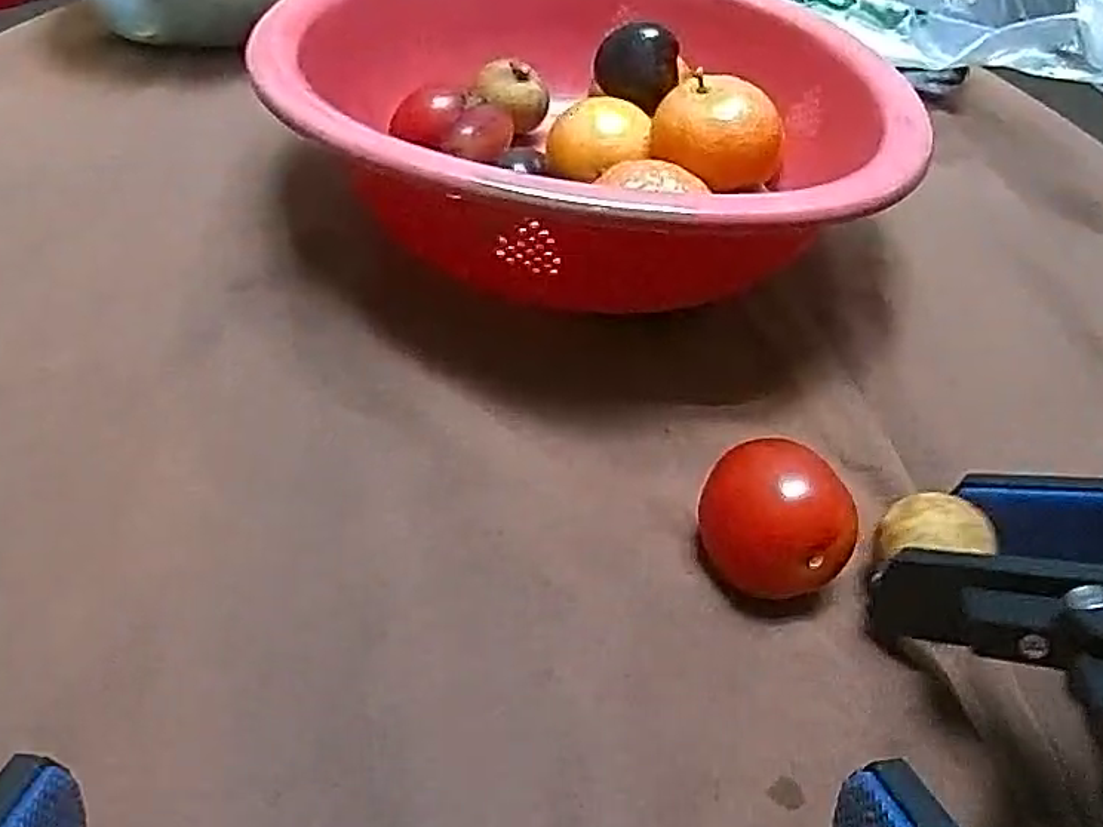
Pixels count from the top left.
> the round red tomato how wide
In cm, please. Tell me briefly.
I'd estimate 3.4 cm.
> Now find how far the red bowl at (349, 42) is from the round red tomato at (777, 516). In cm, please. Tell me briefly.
Estimated: 22.1 cm.
